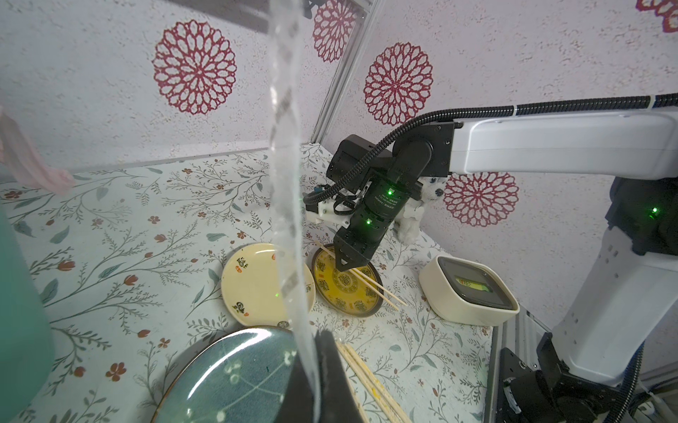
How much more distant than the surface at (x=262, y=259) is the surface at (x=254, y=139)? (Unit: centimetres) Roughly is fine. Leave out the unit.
27
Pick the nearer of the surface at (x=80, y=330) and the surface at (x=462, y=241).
surface at (x=80, y=330)
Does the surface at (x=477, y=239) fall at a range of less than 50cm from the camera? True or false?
False.
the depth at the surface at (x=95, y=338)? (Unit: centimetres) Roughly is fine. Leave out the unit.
26
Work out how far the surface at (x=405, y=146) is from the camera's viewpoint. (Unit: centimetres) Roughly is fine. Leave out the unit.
29
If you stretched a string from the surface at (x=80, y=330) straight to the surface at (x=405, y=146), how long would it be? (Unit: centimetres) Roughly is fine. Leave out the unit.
42
